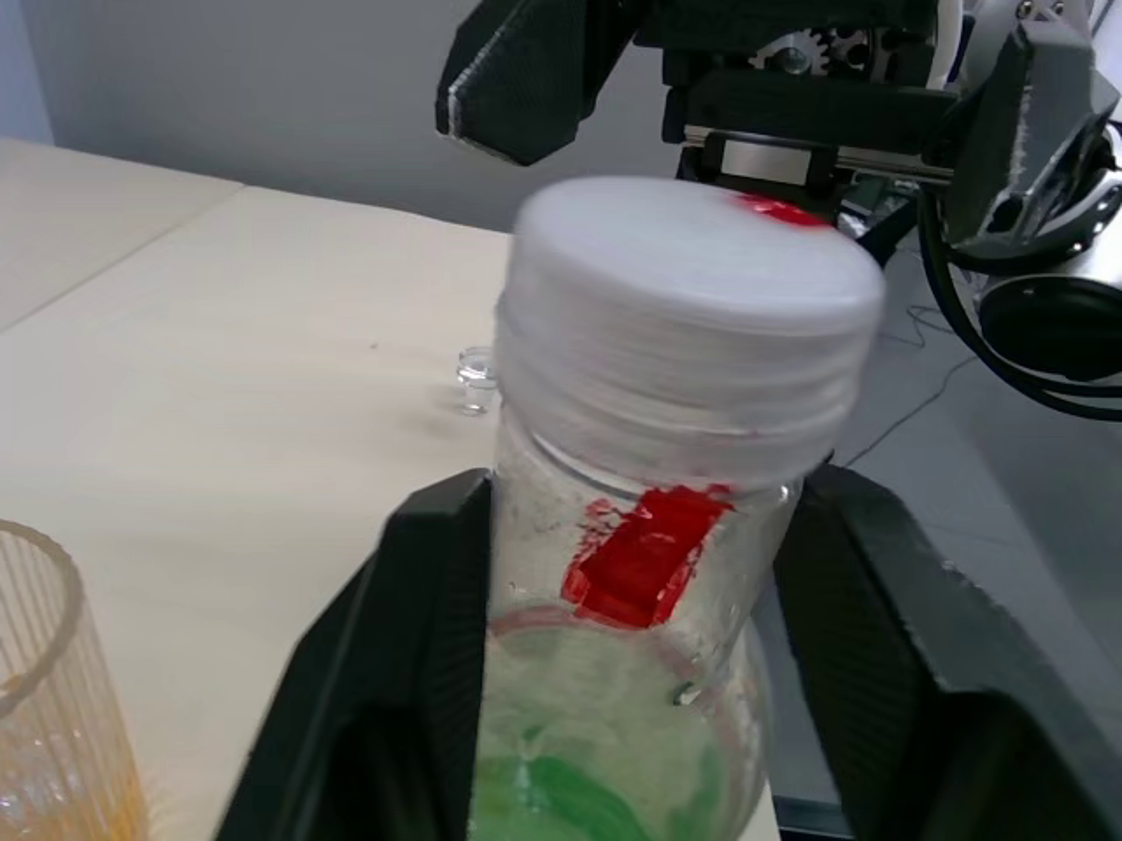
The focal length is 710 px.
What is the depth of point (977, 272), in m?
0.270
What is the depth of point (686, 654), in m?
0.092
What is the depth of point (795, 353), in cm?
6.4
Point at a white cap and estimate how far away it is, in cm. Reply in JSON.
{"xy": [684, 333], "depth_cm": 6.2}
